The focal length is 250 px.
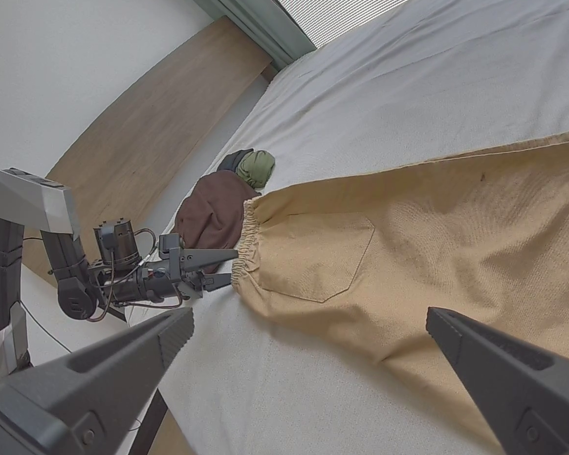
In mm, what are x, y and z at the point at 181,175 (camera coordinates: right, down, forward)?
(-443, -209, 1030)

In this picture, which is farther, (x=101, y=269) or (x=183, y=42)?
(x=183, y=42)

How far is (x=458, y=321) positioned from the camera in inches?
2.92

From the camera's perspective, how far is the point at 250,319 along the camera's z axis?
1.218 ft

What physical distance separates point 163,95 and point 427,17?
1054 millimetres

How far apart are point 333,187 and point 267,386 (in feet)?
0.836

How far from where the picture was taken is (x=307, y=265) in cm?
29.0

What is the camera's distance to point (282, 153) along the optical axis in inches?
24.18

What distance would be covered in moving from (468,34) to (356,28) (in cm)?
74.9

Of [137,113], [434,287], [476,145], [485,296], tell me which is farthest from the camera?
[137,113]

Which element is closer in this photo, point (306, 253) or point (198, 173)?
point (306, 253)

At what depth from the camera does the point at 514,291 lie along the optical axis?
0.154m

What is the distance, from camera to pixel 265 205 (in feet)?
1.256

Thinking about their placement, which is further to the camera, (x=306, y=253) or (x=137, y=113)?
(x=137, y=113)

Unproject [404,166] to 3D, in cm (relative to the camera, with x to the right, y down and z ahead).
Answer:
(13.1, -6.4, 25.1)

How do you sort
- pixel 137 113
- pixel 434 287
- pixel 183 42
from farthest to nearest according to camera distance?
1. pixel 183 42
2. pixel 137 113
3. pixel 434 287

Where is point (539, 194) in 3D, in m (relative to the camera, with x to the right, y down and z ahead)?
(0.226, -0.020, 0.159)

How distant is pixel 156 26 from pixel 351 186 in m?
1.365

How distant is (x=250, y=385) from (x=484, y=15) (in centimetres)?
79.1

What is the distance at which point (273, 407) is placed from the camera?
0.262m

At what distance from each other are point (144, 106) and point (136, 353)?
1.141 m

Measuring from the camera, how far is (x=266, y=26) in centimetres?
108.2

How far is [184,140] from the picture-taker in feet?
3.358
